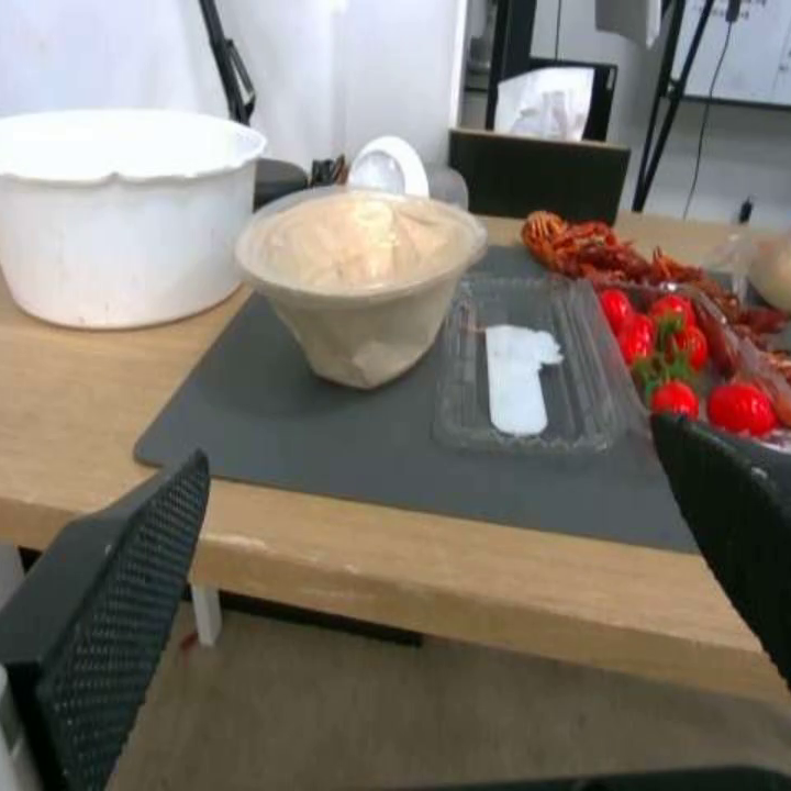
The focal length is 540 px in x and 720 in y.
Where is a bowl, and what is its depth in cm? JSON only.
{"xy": [358, 267], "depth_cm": 41.5}
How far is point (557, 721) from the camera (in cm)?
111.1
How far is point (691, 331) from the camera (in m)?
0.374
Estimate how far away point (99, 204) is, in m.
0.350
